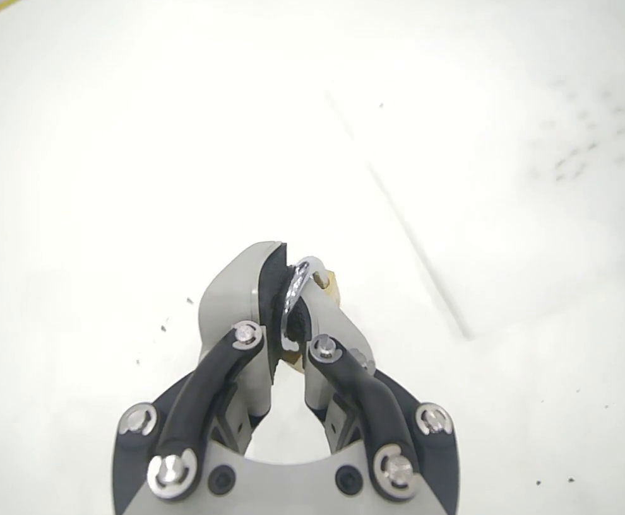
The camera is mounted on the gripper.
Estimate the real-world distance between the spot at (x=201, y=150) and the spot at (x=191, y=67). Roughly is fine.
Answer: Just about 0.07 m.
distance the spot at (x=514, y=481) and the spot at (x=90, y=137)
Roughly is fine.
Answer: Roughly 0.36 m in a straight line.
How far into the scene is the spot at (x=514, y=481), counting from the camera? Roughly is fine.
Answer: 0.17 m from the camera.
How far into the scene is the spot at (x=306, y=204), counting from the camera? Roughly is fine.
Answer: Approximately 0.20 m.
